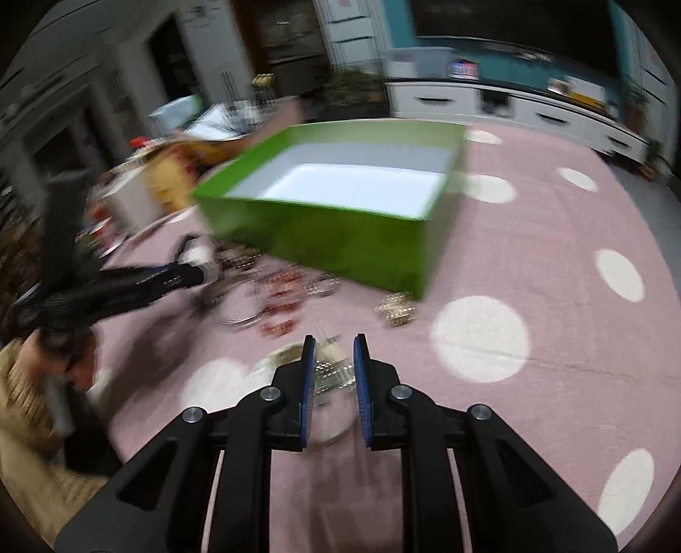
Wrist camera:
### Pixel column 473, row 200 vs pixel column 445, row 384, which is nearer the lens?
Pixel column 445, row 384.

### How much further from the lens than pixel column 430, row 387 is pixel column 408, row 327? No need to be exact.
3 cm.

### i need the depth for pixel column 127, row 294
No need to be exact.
13 cm.

